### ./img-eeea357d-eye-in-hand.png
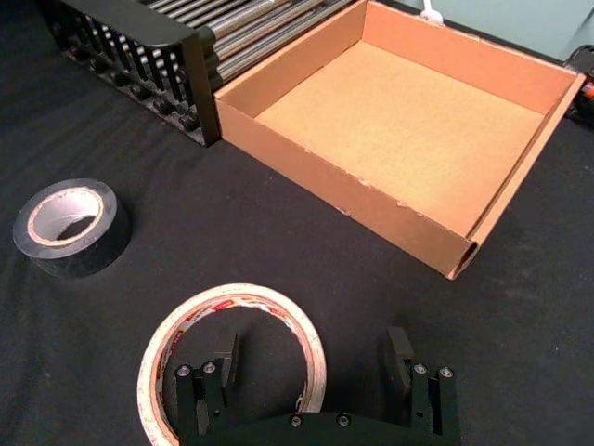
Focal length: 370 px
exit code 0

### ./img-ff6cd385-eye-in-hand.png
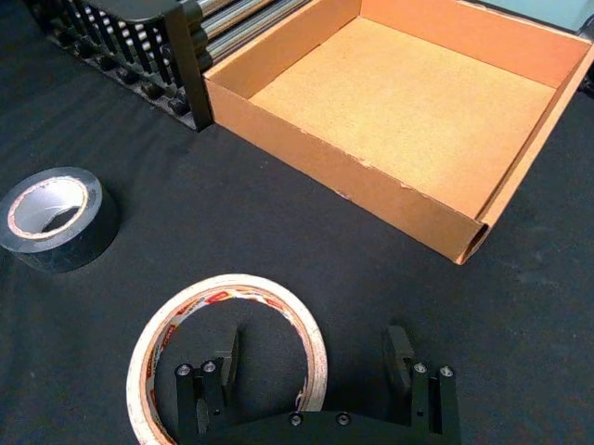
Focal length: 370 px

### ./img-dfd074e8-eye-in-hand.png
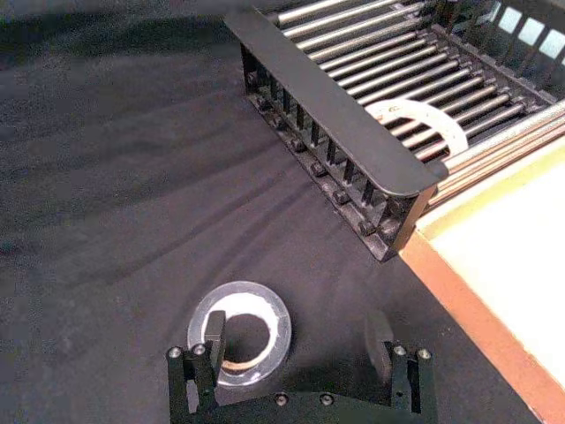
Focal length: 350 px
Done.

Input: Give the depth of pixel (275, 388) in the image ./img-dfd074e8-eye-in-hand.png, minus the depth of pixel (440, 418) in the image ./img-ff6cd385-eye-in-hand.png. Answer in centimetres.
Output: 6.4 cm
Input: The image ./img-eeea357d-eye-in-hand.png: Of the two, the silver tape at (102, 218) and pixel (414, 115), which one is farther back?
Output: Pixel (414, 115)
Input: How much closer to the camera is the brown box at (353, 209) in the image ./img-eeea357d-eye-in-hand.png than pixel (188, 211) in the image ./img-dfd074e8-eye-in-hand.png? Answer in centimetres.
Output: 3.9 cm
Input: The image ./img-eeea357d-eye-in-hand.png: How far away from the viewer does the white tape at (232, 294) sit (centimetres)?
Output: 20.9 cm
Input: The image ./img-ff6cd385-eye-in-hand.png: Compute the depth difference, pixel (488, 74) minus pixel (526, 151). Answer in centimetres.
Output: 10.0 cm
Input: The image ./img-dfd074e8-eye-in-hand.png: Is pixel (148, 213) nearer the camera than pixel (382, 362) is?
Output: Nope
